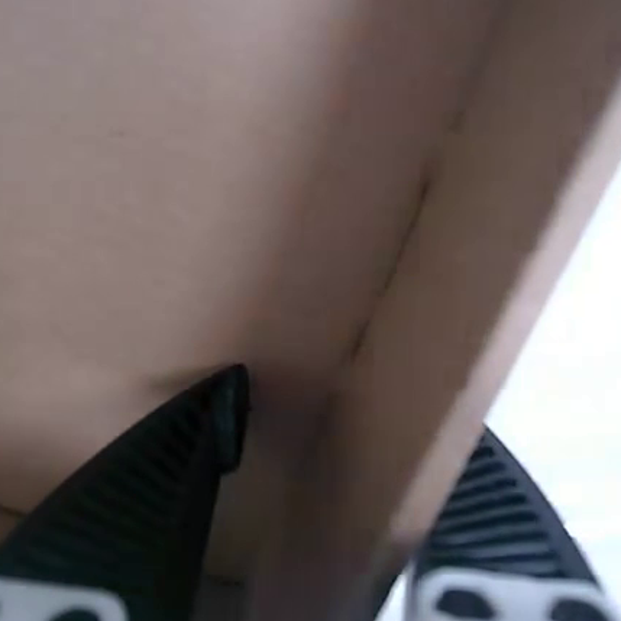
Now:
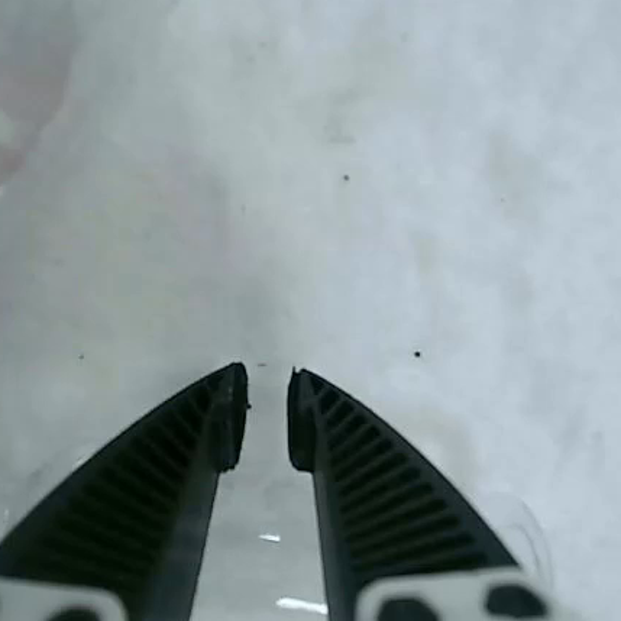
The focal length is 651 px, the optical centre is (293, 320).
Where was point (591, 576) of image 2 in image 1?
out of view
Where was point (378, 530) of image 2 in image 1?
on the gripper
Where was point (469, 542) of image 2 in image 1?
on the gripper
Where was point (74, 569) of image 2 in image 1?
on the gripper
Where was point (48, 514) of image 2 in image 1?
on the gripper
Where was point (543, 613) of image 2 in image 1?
on the gripper
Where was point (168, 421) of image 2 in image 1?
on the gripper
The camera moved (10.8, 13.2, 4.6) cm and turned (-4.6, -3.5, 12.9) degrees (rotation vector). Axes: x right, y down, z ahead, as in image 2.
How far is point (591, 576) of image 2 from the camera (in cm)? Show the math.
Match in image 1: out of view, so can't triangulate
Depth ≈ 15.3 cm
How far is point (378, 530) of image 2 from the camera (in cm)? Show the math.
Match in image 1: it moves with the camera, so can't triangulate
Depth ≈ 9.3 cm
